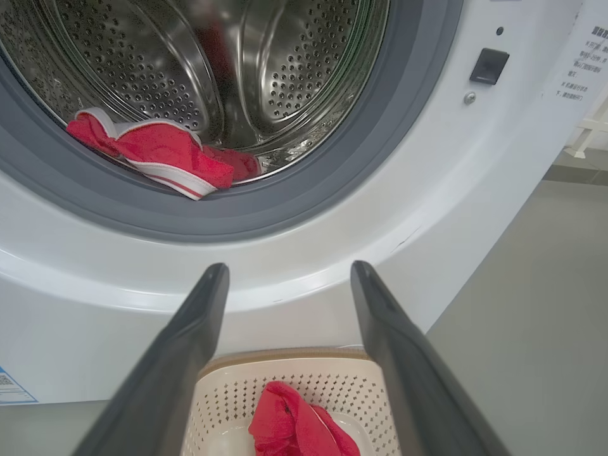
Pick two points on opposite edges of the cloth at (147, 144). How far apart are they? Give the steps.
True span: about 16.2 cm
Edges: (76, 114), (232, 181)
Span in the image = sqrt((232 - 76)^2 + (181 - 114)^2) = 170 px
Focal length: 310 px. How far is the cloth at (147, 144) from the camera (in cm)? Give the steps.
Distance = focal length * true span / span in the image = 310 * 16.2 / 170 = 29.5 cm
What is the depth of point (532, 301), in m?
0.733
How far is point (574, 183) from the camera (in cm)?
134.1
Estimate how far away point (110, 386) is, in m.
0.398
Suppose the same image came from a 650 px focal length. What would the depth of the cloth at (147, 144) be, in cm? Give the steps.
Distance = focal length * true span / span in the image = 650 * 16.2 / 170 = 61.9 cm
